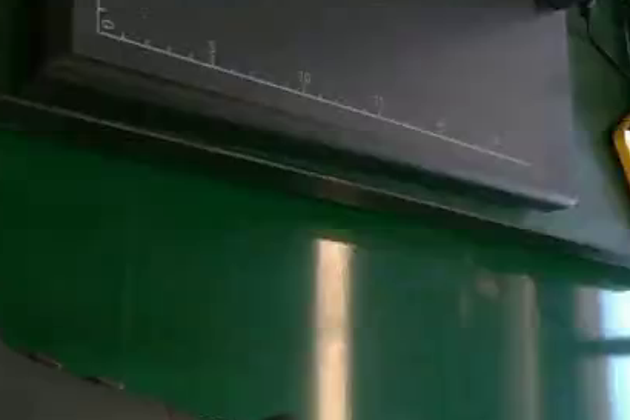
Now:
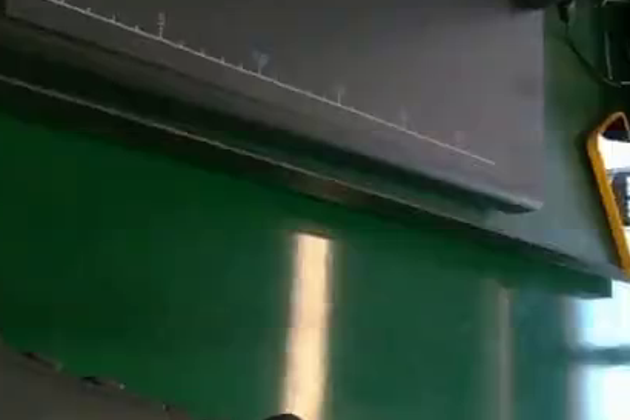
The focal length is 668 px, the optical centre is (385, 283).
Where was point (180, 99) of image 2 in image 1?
[233, 122]
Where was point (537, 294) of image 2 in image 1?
[565, 289]
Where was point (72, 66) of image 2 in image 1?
[133, 98]
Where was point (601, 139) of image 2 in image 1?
[627, 132]
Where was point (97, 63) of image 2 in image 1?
[156, 93]
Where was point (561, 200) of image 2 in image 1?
[592, 195]
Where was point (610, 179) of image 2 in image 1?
out of view
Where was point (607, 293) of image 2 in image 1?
out of view
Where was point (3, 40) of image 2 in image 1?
[71, 78]
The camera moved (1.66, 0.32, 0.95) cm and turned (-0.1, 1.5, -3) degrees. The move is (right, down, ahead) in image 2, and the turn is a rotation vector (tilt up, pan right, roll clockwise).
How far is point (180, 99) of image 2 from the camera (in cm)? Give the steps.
In image 1: (233, 122)
Lens distortion: small
Corrected for the turn = (233, 122) rotated by (0.1, -1.5, 3) degrees = (223, 112)
Disparity in x = 223 - 180 = 43 px
Pixels from centre = 223 - 385 = -162 px
Depth = (focal length * move right - pixels from centre * move ahead) / disparity = (668 * 1.66 - (-162) * 0.95) / 43 = (1108.88 - (-153.9)) / 43 = 1262.78 / 43 = 29.4 cm
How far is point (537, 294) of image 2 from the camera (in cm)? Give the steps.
In image 1: (565, 289)
Lens distortion: small
Corrected for the turn = (565, 289) rotated by (0.1, -1.5, 3) degrees = (546, 297)
Disparity in x = 546 - 537 = 9 px, too small to triangulate
Estimated depth: about 63.5 cm
